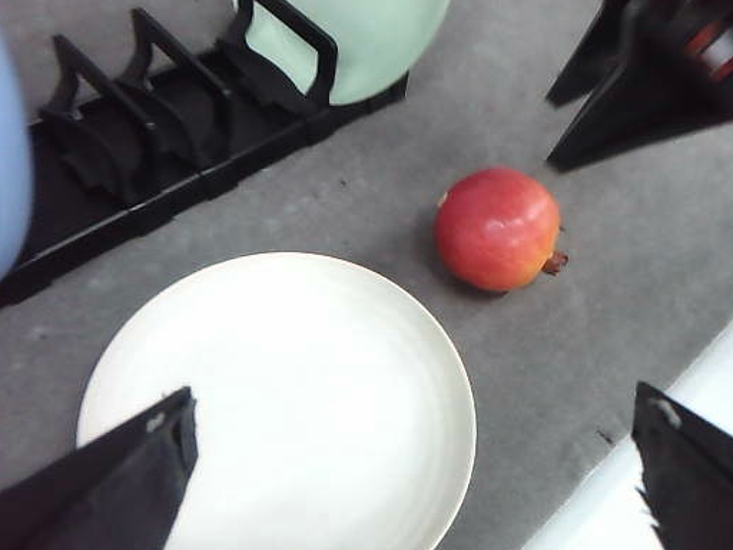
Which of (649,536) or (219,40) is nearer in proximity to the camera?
(649,536)

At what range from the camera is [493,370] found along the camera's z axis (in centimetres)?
41.1

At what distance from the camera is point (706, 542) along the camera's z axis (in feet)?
0.32

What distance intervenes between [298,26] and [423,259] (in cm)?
19.2

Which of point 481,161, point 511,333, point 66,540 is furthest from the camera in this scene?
point 481,161

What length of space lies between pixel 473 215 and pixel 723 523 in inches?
12.69

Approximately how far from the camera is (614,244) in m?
0.48

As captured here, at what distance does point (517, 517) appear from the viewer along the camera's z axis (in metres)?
0.36

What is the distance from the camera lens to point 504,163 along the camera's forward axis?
20.32 inches

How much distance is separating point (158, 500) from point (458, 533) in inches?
10.90

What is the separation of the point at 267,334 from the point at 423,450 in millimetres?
116

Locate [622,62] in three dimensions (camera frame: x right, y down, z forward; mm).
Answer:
(112, -93, 275)

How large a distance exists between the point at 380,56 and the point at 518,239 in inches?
7.18

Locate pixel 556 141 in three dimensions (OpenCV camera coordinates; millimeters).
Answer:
(161, -114, 539)

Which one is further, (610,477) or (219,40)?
(219,40)

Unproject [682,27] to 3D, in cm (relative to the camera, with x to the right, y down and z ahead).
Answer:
(12.9, -10.1, 25.5)

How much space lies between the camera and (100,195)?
438mm

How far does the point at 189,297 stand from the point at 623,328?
11.21 inches

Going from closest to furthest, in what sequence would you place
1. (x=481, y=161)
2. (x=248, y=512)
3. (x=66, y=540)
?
(x=66, y=540)
(x=248, y=512)
(x=481, y=161)

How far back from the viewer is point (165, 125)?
18.52 inches

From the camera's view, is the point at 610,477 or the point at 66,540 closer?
the point at 66,540

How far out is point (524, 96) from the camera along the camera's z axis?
567 mm

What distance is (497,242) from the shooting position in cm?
40.0
